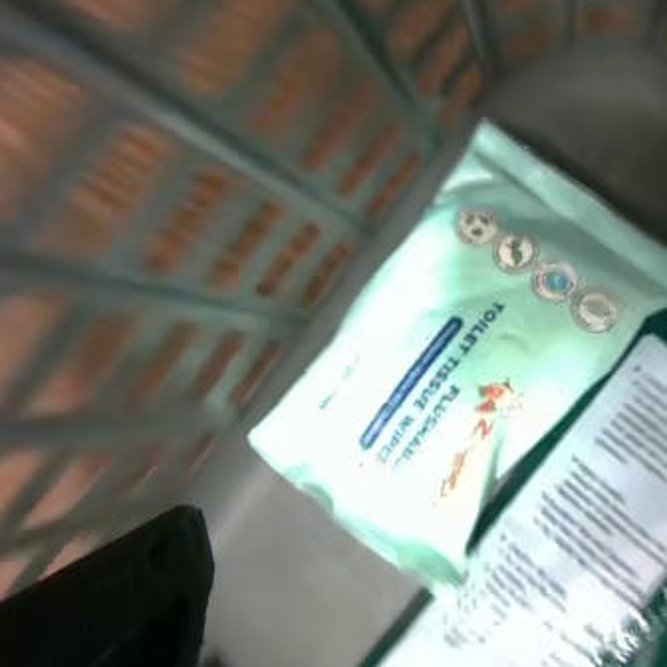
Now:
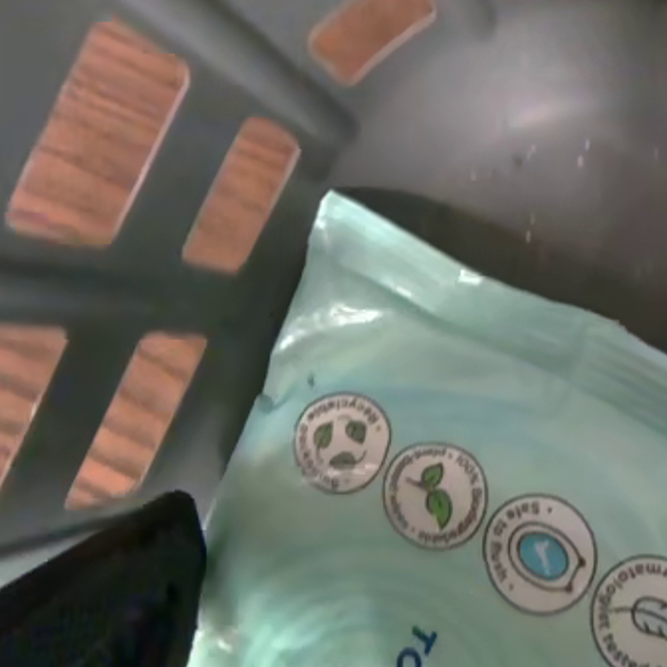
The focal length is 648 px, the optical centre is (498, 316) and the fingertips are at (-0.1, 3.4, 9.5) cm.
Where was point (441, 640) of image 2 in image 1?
[506, 308]
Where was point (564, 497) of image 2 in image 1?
[569, 260]
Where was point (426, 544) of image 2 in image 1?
[507, 270]
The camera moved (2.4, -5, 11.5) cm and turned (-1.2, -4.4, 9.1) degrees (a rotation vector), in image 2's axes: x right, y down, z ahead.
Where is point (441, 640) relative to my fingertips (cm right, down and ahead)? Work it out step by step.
Match in image 1: (506, 308)
Lens distortion: small
With the camera's turn undone = (506, 308) rotated by (1.2, 4.4, -9.1) degrees = (553, 289)
Parallax in y = 289 - 640 = -351 px
Pixels from centre = 289 - 316 = -27 px
Depth = (focal length × move down - pixels from centre × move ahead) / parallax = (648 × (-5) - (-27) × 11.5) / (-351) = (-3240 - (-310.5)) / (-351) = -2929.5 / (-351) = 8.3 cm
Right of the camera = (x - centre x) × depth / focal length = (441 - 498) × 8.3 / 648 = -0.7 cm
Down from the camera = (y - centre y) × depth / focal length = (640 - 316) × 8.3 / 648 = 4.2 cm
Offset = (right, down, depth) - fingertips = (-0.7, 4.2, 8.3) - (-0.1, 3.4, 9.5) = (-0.6, 0.8, -1.2) cm
Between the fingers? yes
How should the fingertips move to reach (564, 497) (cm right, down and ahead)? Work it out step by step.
Match in image 1: (569, 260)
Lens distortion: small
With the camera's turn undone = (569, 260) rotated by (1.2, 4.4, -9.1) degrees = (609, 231)
Parallax in y = 231 - 497 = -266 px
Pixels from centre = 231 - 316 = -85 px
Depth = (focal length × move down - pixels from centre × move ahead) / parallax = (648 × (-5) - (-85) × 11.5) / (-266) = (-3240 - (-977.5)) / (-266) = -2262.5 / (-266) = 8.5 cm
Right of the camera = (x - centre x) × depth / focal length = (564 - 498) × 8.5 / 648 = 0.9 cm
Down from the camera = (y - centre y) × depth / focal length = (497 - 316) × 8.5 / 648 = 2.4 cm
Offset = (right, down, depth) - fingertips = (0.9, 2.4, 8.5) - (-0.1, 3.4, 9.5) = (1.0, -1.0, -1.0) cm
Between the fingers? maybe
